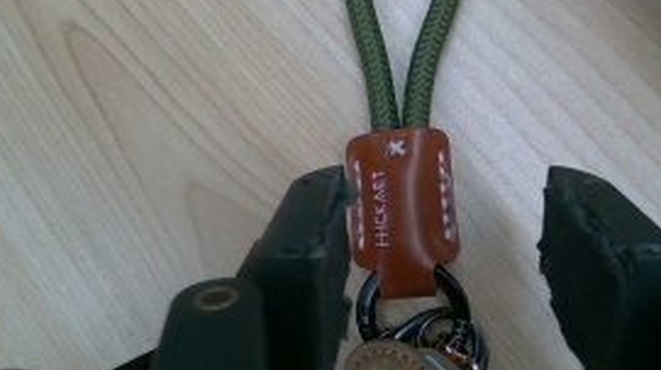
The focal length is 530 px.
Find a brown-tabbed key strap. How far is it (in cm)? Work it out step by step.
Pixel: (401, 208)
Opposite edges: (393, 129), (410, 296)
Size in the image = √((410 − 393)² + (296 − 129)²) = 168 px
Physical size ≈ 4.0 cm
Distance = focal length × physical size ÷ size in the image = 530 × 4.0 ÷ 168 = 12.6 cm
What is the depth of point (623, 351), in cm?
7.4
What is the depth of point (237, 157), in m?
0.14
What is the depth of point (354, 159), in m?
0.12
